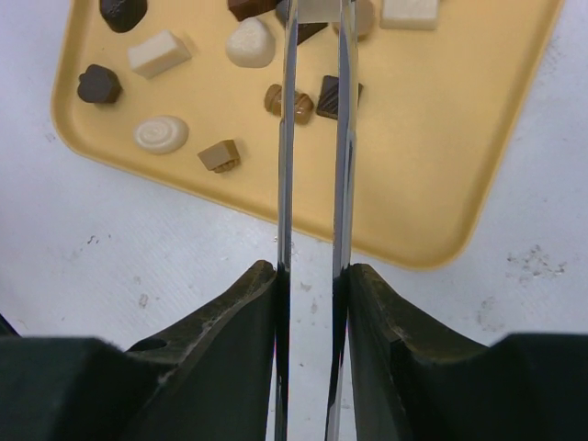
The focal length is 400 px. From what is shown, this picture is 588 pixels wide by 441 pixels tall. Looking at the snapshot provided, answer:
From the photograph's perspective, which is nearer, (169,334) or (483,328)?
(169,334)

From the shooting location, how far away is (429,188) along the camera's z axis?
262mm

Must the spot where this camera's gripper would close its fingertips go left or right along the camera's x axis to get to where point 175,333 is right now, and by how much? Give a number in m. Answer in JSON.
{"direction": "left", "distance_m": 0.030}

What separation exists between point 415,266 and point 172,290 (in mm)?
182

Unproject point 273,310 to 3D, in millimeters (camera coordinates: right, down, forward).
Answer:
(-6, 28, 124)

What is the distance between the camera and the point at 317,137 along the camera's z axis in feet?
0.895

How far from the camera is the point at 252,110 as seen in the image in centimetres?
27.9

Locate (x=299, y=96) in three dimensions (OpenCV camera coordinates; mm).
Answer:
(4, -82, 262)

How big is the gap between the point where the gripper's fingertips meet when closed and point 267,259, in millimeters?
146

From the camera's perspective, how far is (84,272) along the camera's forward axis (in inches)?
12.70

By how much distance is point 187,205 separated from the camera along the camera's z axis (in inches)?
11.78

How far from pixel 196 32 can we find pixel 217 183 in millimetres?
104

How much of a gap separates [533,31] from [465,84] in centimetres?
5.1

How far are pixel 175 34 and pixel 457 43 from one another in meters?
0.191

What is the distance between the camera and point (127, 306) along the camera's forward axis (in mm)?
319

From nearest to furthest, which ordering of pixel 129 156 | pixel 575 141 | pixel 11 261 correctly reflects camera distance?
pixel 575 141, pixel 129 156, pixel 11 261

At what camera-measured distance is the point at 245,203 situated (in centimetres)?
28.7

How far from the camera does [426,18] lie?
0.778 ft

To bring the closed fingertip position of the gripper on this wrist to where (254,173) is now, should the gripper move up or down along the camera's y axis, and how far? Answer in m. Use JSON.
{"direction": "up", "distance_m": 0.051}

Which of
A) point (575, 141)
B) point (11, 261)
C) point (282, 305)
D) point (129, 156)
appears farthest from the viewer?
point (11, 261)

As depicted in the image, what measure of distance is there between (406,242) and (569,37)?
0.164 m

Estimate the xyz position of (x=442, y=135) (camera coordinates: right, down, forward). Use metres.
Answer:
(0.098, -0.056, 0.257)

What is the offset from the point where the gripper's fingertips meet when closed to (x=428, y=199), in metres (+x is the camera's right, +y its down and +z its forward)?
(0.084, -0.032, 0.114)

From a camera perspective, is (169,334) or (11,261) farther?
(11,261)

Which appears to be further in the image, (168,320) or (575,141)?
(168,320)

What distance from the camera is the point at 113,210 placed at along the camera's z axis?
0.311 m

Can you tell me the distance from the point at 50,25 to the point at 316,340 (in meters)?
0.302
